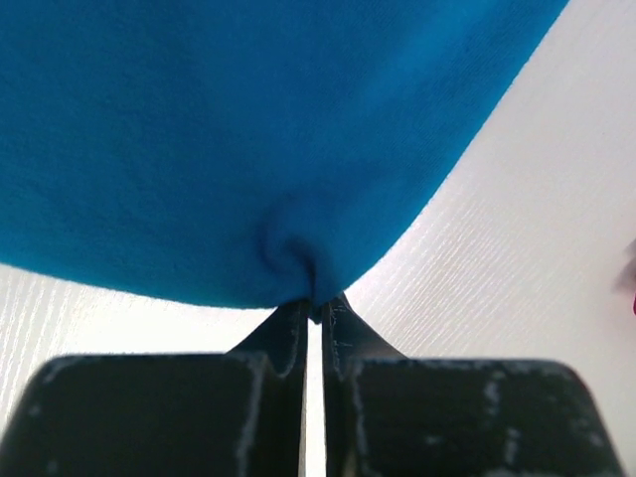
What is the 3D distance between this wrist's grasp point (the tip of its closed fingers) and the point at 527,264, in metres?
0.10

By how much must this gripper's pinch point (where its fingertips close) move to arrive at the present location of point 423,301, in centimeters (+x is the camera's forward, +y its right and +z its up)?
(2.3, 4.9, -1.1)

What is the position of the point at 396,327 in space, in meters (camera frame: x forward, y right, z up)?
(0.177, 0.036, -0.041)

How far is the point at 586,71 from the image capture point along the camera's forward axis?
0.425 feet

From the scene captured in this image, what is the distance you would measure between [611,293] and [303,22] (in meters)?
0.19

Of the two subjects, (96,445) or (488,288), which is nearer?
(96,445)

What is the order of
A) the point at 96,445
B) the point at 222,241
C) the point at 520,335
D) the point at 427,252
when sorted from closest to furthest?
the point at 96,445
the point at 222,241
the point at 427,252
the point at 520,335

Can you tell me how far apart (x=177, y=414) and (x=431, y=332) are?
16.9 centimetres

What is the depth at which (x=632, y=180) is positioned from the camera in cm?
15.3

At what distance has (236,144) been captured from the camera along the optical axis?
4.54 inches

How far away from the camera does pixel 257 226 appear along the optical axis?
0.415ft

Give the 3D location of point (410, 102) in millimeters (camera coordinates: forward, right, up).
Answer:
(118, 28, 41)

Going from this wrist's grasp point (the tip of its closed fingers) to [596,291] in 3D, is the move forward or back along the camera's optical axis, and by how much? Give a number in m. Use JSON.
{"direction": "forward", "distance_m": 0.036}

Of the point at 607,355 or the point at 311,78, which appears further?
the point at 607,355

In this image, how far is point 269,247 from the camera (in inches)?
4.85

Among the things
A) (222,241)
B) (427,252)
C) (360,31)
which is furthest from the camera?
(427,252)

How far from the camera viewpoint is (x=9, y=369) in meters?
0.15

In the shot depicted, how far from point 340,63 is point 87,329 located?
0.454 feet

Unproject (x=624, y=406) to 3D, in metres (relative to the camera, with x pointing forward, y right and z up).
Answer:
(0.235, 0.190, -0.105)

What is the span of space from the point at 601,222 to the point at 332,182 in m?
0.12

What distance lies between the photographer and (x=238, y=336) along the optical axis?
16.7cm

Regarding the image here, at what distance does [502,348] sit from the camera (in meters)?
0.20

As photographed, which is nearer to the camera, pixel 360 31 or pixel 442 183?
pixel 360 31

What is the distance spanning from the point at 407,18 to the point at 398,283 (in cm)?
10.0

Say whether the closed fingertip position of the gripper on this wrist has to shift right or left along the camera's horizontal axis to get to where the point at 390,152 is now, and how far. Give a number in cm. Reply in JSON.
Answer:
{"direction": "right", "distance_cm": 2.5}

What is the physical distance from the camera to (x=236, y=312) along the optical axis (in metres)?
0.16

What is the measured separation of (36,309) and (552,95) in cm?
20.3
